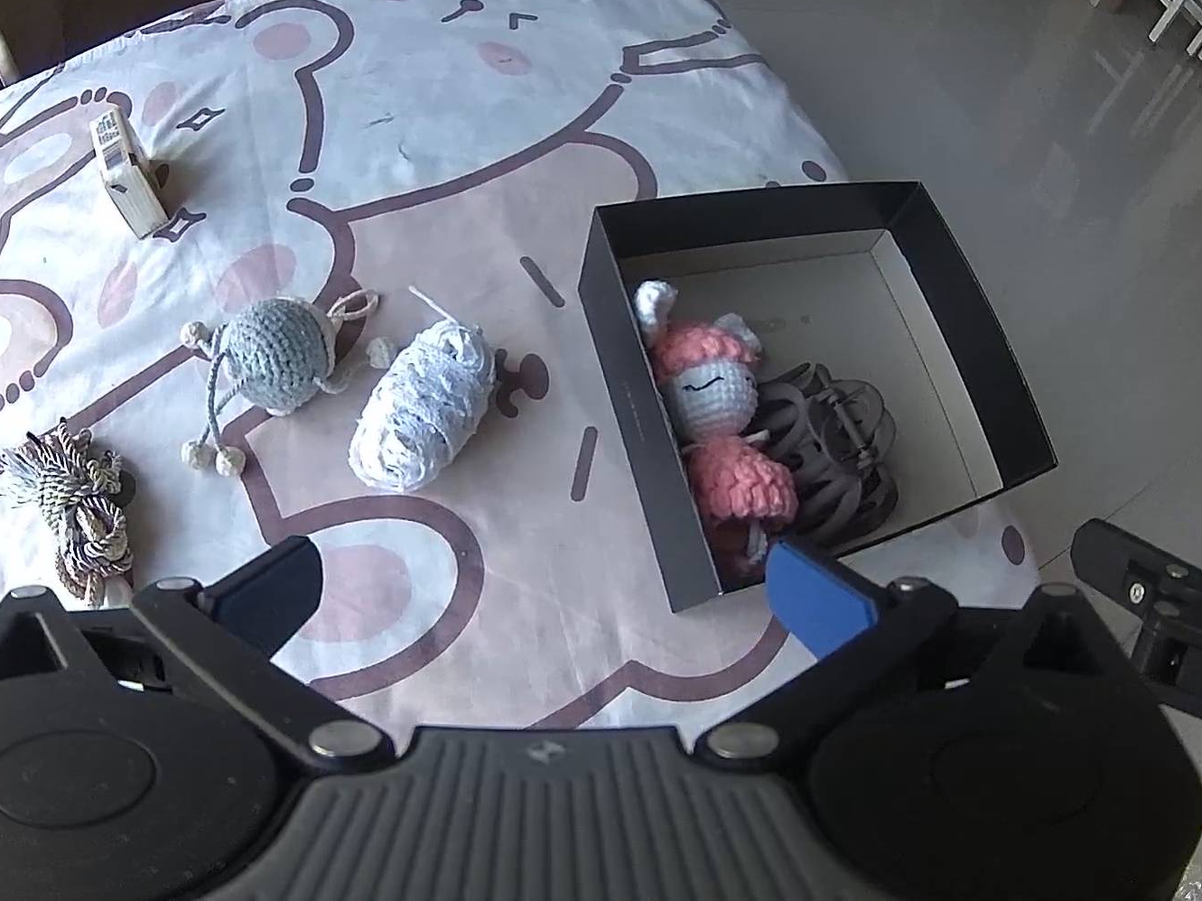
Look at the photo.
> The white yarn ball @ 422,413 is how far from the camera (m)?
0.281 metres
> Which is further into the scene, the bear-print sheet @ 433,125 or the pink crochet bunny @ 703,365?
the bear-print sheet
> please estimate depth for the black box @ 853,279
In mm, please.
376 millimetres
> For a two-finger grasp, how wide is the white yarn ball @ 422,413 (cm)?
4.5 centimetres
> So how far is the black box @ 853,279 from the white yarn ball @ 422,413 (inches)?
10.5 inches
